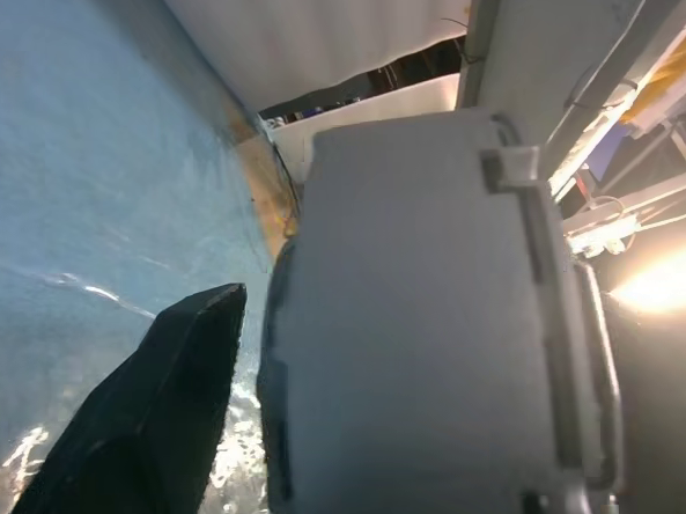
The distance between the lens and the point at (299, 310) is 0.07 m.
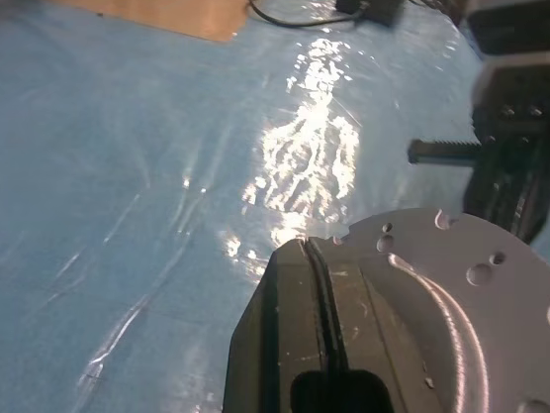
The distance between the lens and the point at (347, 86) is 0.40 m.
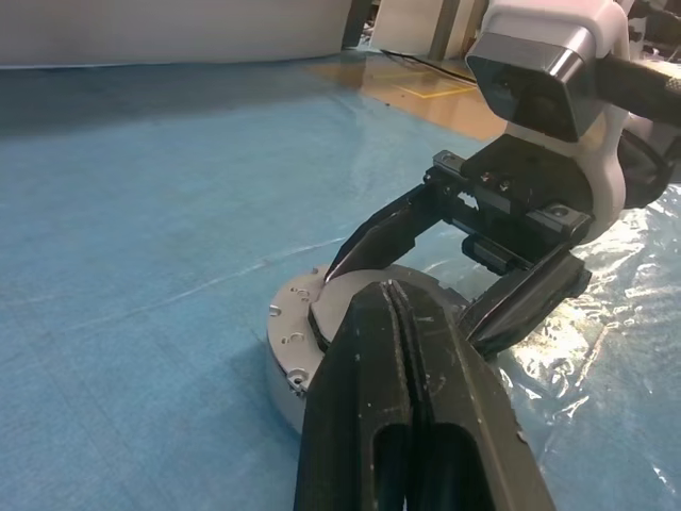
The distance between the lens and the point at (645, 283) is 0.32 m.
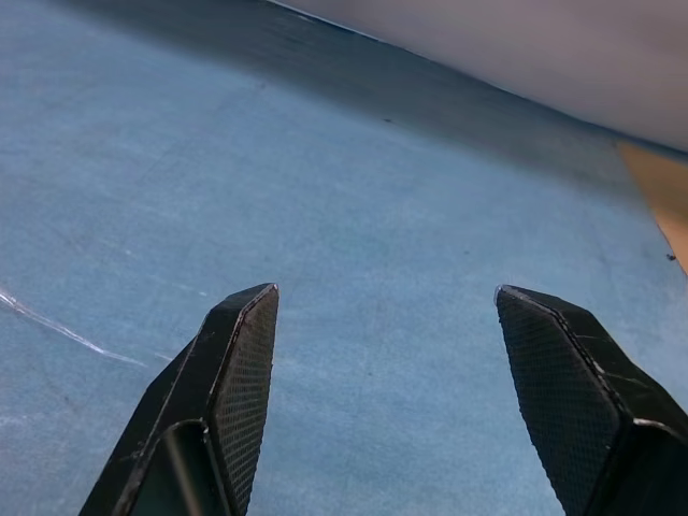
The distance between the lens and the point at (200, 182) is 0.24 m.
